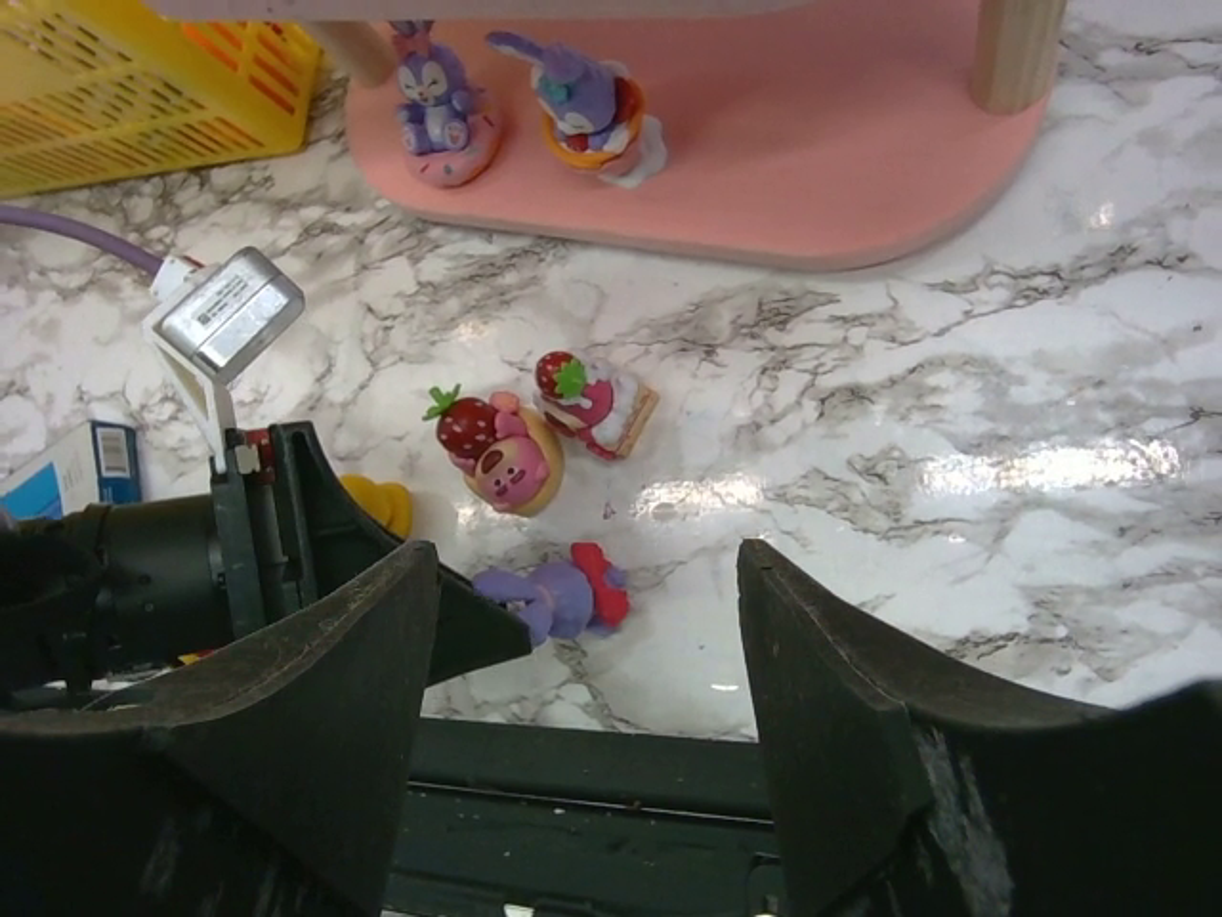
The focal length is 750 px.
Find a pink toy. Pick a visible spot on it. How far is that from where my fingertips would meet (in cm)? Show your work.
Where the fingertips would meet: at (585, 561), depth ≈ 14.9 cm
Pink toy: at (596, 402), depth ≈ 34.9 cm
Forward = object depth - fingertip depth = 34.9 - 14.9 = 20.0 cm
Right of the fingertips ≈ -0.3 cm
Down from the fingertips ≈ -4.8 cm
Straight-line distance = √(forward² + right² + down²) = √(20.0² + (-0.3)² + (-4.8)²) = 20.6 cm
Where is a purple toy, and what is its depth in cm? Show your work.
Position in the image: (434, 85)
Edges: (401, 88), (466, 83)
Span in the image = √((466 - 401)² + (88 - 83)²) = 65 px
True span ≈ 3.5 cm
Distance from the camera = focal length × true span / span in the image = 750 × 3.5 / 65 = 40.4 cm
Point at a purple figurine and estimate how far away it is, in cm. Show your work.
Position in the image: (566, 597)
Edges: (545, 564), (567, 637)
Span in the image = √((567 - 545)² + (637 - 564)²) = 76 px
True span ≈ 3.5 cm
Distance from the camera = focal length × true span / span in the image = 750 × 3.5 / 76 = 34.5 cm
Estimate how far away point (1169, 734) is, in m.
0.038
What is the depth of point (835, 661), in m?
0.087
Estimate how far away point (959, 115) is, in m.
0.325
